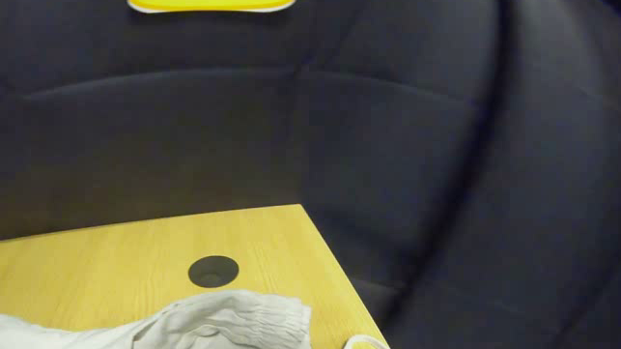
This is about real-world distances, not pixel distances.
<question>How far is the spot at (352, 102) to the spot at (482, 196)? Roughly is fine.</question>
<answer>Roughly 22 cm.</answer>
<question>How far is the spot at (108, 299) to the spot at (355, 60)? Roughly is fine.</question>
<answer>Roughly 39 cm.</answer>
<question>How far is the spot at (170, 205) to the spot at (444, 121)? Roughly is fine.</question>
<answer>Roughly 39 cm.</answer>
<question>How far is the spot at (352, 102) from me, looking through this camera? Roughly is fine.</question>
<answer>Looks like 35 cm.</answer>
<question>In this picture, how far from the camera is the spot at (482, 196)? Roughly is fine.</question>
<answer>37 cm.</answer>
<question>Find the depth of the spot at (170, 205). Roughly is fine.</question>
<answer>Close to 37 cm.</answer>
